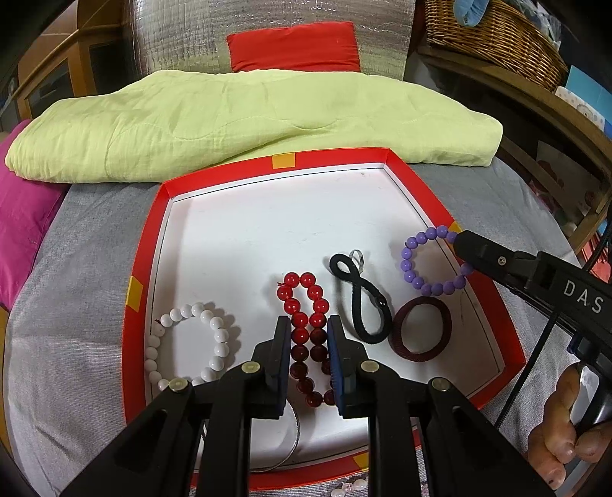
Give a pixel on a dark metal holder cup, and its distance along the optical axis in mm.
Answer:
I can't tell, because I don't see any dark metal holder cup.
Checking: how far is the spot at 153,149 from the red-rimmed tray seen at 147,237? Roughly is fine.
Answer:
123 millimeters
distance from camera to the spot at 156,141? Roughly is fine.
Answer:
207 millimeters
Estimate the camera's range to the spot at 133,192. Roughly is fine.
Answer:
246 millimeters
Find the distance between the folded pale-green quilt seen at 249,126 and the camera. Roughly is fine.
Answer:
237 millimeters
